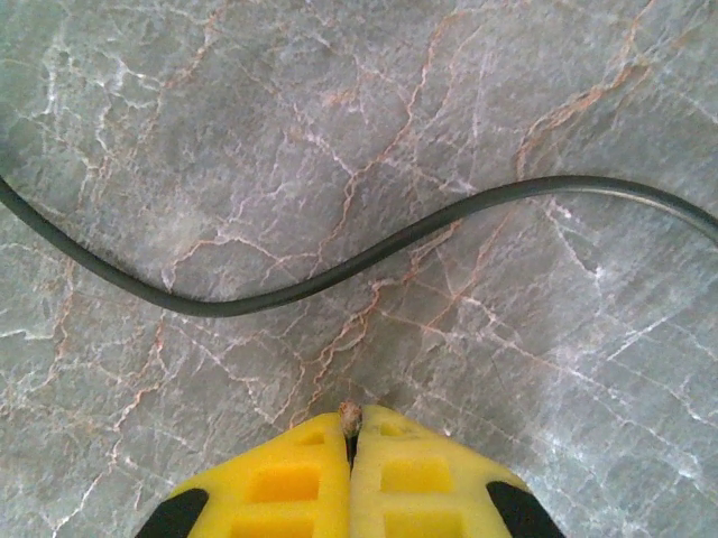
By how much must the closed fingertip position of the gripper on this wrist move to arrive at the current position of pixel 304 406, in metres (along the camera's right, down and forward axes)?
(-0.012, -0.005, 0.001)

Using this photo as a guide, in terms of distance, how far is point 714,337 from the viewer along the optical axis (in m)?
0.086

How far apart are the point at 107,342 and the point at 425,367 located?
0.069 m

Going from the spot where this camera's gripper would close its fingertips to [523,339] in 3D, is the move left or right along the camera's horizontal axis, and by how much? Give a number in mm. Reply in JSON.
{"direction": "right", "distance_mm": 33}

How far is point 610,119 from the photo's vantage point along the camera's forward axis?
8.1 centimetres

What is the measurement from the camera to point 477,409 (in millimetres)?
92

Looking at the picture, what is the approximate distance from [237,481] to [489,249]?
6.0cm

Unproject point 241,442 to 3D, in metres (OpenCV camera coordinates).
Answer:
(-0.025, 0.038, 0.097)

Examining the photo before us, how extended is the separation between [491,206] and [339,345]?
4.1cm

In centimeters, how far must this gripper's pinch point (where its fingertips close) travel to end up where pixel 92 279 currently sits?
6.6

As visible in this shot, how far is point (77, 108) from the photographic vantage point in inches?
3.47

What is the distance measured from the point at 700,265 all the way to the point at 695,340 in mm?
15

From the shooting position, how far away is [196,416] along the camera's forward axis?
0.097 meters

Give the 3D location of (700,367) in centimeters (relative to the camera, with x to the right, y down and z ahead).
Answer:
(6.9, 1.9, 8.7)

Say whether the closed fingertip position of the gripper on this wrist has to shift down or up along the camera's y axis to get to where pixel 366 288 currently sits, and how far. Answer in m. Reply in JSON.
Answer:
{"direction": "up", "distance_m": 0.031}

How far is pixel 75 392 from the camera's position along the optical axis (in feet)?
0.323

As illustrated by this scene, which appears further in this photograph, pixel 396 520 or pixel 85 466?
pixel 85 466

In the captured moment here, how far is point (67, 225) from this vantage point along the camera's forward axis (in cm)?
9.2

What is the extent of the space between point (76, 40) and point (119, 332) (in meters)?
0.060

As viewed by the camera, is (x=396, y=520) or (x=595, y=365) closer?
(x=396, y=520)

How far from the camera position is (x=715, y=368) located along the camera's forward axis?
87 millimetres

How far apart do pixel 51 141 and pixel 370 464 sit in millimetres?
89

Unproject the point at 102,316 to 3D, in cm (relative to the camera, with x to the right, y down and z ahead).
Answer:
(-5.4, 1.0, 9.5)

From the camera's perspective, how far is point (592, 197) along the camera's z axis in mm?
84

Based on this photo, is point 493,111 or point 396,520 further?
point 493,111
